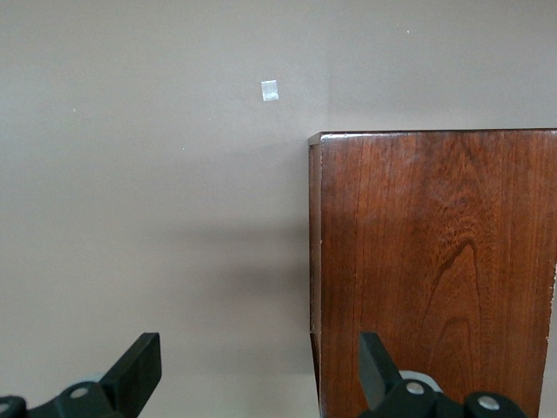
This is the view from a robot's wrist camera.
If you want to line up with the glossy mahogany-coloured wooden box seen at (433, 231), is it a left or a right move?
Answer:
right
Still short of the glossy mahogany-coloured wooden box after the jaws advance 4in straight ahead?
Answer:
yes
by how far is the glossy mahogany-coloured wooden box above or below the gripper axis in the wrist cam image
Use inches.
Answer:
1.0 up
